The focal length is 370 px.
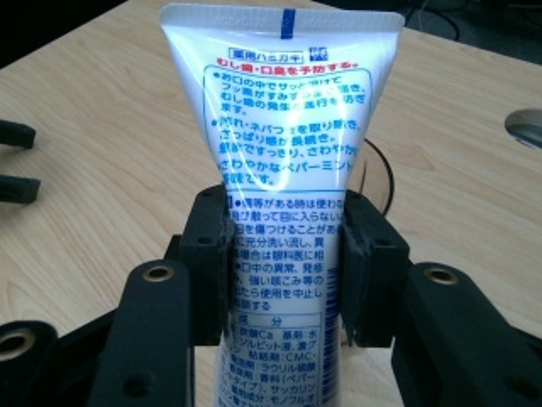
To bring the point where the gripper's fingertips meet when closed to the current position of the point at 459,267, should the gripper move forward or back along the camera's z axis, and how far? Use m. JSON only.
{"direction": "forward", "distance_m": 0.133}

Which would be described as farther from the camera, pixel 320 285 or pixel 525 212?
pixel 525 212

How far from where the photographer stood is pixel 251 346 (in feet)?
0.289

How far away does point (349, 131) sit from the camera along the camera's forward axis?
0.089 meters

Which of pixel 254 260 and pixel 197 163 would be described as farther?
pixel 197 163

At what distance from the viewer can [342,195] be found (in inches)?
3.52

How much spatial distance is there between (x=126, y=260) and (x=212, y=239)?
0.220 metres

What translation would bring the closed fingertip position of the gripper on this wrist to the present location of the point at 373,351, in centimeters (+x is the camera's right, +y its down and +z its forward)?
(5.8, 8.0, 10.6)

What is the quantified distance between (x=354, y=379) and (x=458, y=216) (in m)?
0.137

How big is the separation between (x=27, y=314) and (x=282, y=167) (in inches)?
10.03

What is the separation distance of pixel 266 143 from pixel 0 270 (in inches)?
11.39

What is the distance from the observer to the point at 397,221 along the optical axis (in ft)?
0.887

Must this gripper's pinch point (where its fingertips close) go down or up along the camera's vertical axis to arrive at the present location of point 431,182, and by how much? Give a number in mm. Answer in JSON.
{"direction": "up", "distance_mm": 23}

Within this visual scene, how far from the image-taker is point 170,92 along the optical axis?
15.42 inches

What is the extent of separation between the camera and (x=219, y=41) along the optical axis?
0.089 meters

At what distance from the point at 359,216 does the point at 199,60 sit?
2.13 inches

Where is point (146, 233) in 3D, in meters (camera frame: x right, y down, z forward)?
(-0.098, 0.023, 0.284)

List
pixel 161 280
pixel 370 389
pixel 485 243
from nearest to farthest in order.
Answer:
pixel 161 280 → pixel 370 389 → pixel 485 243

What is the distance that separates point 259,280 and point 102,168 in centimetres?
29.3

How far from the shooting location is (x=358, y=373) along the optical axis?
0.212 m

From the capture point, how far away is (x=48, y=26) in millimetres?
618

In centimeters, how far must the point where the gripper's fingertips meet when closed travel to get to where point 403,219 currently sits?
18.4

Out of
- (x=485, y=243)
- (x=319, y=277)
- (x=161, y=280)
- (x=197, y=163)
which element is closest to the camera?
(x=161, y=280)

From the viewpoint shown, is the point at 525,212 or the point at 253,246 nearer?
the point at 253,246

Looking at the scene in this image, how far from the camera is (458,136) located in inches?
12.40

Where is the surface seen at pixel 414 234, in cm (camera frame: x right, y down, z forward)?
(9.9, 2.2, 26.3)

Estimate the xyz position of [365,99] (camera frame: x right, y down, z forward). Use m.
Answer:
(0.022, -0.025, 0.090)
